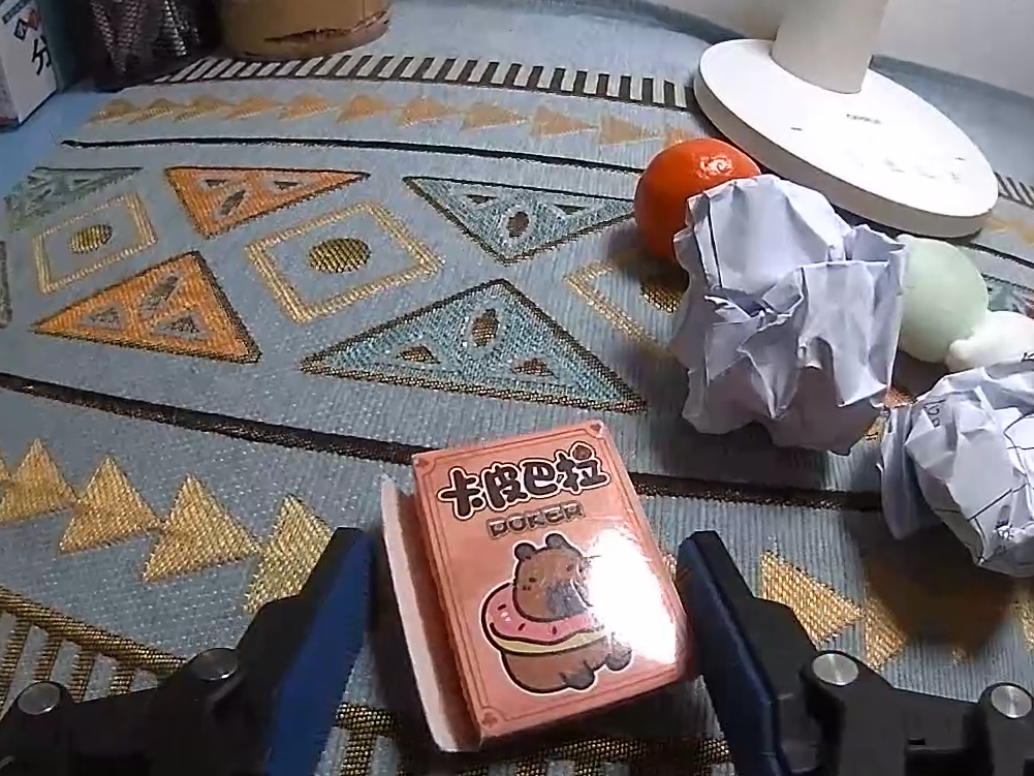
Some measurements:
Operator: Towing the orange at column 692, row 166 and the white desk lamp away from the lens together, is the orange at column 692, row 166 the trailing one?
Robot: yes
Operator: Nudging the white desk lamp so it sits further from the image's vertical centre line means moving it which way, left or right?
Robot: right
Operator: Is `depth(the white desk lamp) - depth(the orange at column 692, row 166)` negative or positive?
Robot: positive
